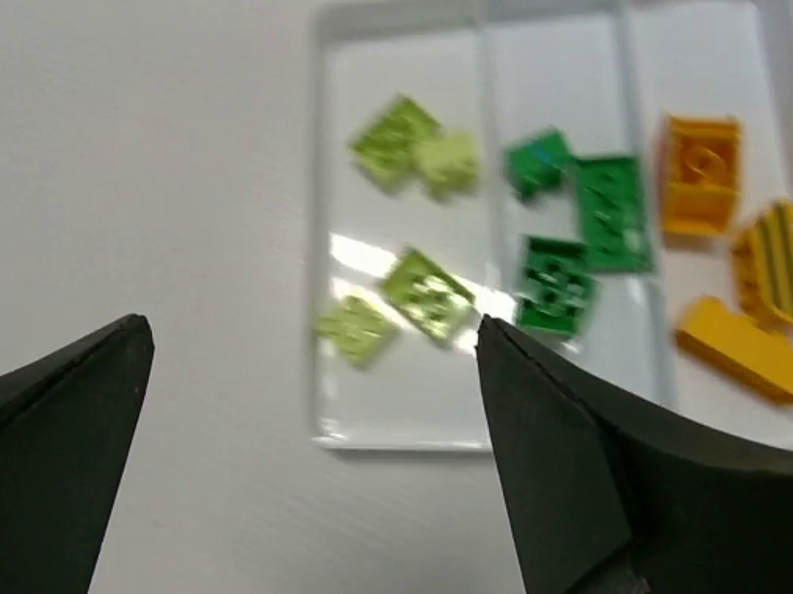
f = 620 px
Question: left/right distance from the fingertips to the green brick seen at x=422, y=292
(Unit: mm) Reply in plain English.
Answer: To line the gripper up with the green brick seen at x=422, y=292, it needs to move 50 millimetres right.

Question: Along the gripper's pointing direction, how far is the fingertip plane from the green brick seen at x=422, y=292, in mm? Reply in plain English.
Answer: For the fingertips to be even with the green brick seen at x=422, y=292, the arm must advance 119 millimetres.

